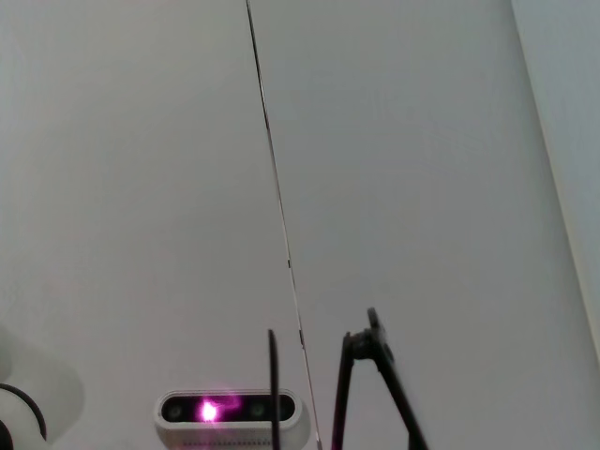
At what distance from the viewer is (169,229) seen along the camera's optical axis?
0.739m

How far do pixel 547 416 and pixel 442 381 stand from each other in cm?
14.5

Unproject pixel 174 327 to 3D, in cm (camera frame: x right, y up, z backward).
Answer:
(-16.7, -12.9, -72.3)

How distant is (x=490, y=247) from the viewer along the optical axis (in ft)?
2.522

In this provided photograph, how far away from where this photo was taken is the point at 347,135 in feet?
2.535

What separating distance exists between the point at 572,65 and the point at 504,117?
0.103 m

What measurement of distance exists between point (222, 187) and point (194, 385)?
255 mm

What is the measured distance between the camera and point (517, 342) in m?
0.757

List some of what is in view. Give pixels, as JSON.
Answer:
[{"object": "black glasses", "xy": [387, 365]}]

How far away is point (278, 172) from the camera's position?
29.88 inches

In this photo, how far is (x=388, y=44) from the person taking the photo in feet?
2.597

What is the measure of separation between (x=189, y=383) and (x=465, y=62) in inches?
22.33

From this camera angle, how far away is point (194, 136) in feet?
2.489

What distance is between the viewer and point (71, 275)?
0.722m

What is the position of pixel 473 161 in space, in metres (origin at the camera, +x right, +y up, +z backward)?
(0.229, 0.089, -0.780)
